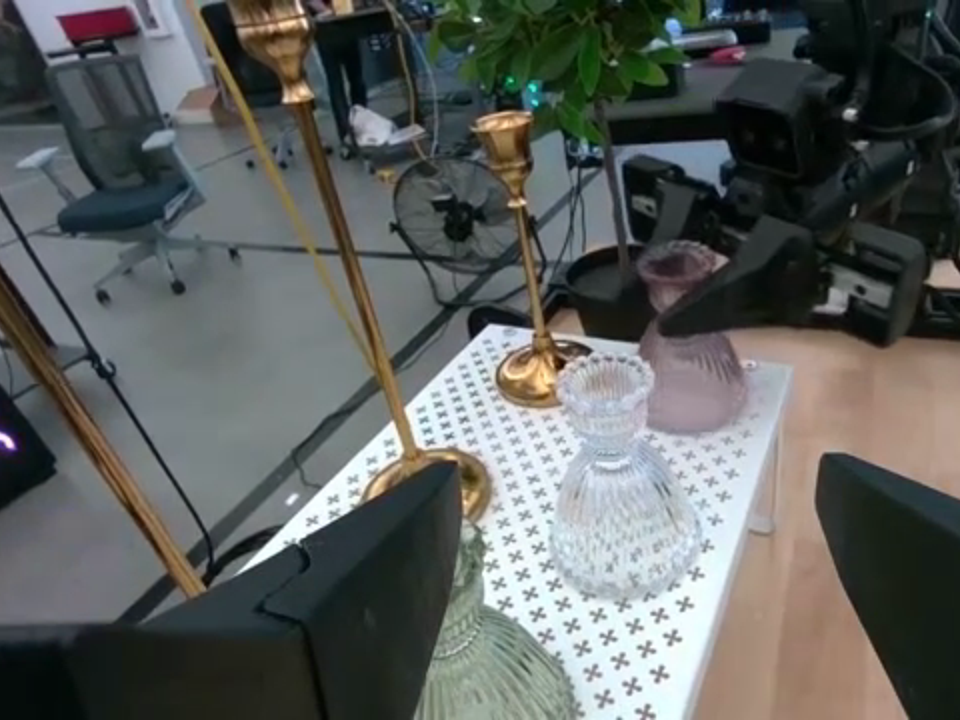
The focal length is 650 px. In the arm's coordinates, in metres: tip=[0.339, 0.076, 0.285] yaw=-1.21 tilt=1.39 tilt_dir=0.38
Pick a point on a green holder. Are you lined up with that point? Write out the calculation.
Green holder: at (501, 661)
Spot straight below the gripper: below the picture
Offset right in the picture ≈ -0.045 m
Offset up in the picture ≈ 0.044 m
Picture right, in the arm's axes = (cos(yaw), sin(yaw)) = (cos(-1.21), sin(-1.21)) = (0.353, -0.936)
Picture up, in the arm's axes = (-sin(yaw), cos(yaw)) = (0.936, 0.353)
Move = offset right × picture right + offset up × picture up = -0.045 × (0.353, -0.936) + 0.044 × (0.936, 0.353) = (0.025, 0.058) m
Goal = tip + move = (0.339, 0.076) + (0.025, 0.058) = (0.364, 0.134) m
Distance to move = √(0.025² + 0.058²) = 0.063 m
Lined up (within 0.02 m)? 0.063 ≥ 0.02, so no
